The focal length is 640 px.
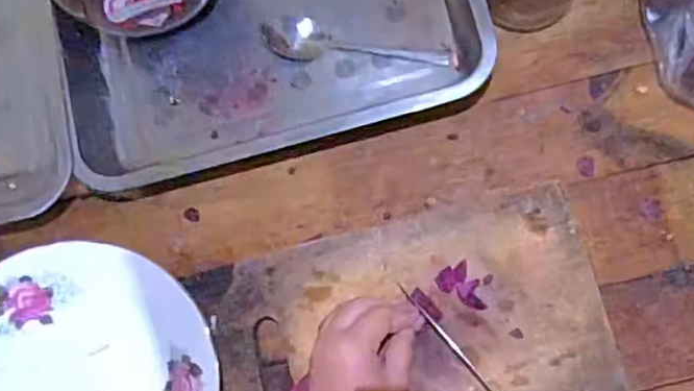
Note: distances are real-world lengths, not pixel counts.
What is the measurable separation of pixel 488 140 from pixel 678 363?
9.21 inches

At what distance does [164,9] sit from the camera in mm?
537

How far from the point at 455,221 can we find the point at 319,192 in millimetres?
118

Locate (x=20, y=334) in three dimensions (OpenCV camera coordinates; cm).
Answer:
(-25.0, 10.9, 52.2)

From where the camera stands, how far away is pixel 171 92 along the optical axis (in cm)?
57.5

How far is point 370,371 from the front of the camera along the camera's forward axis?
418 millimetres

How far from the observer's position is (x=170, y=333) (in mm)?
501

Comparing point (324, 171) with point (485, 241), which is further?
point (324, 171)

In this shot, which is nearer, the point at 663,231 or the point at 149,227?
the point at 663,231

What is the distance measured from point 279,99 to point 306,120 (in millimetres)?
30

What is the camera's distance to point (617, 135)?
0.515m

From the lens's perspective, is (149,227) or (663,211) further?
(149,227)

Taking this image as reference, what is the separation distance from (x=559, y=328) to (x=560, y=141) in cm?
15.5

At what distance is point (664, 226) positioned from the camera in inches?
19.53

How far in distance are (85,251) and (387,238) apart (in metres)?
0.231

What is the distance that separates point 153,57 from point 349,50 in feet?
0.558

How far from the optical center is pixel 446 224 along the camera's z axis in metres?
0.505

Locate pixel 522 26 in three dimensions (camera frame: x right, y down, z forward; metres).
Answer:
(0.148, -0.141, 0.539)

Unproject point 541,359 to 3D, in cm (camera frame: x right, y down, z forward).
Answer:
(14.8, 12.4, 46.9)

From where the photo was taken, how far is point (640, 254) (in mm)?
493

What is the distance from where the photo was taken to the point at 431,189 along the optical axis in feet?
1.742
